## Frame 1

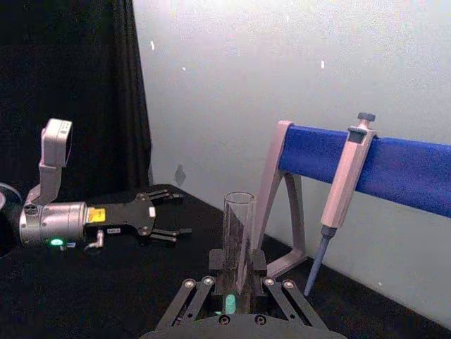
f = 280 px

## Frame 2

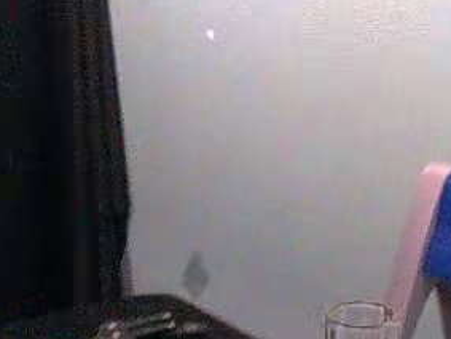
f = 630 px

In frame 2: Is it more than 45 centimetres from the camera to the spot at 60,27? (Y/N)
Y.
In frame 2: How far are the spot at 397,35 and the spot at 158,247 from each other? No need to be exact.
Measured in 3D, the distance from the spot at 397,35 to the spot at 158,247 is 55 centimetres.
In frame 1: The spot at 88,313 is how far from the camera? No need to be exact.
The distance from the camera to the spot at 88,313 is 40 centimetres.
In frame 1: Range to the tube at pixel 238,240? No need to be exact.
The tube at pixel 238,240 is at a depth of 14 centimetres.
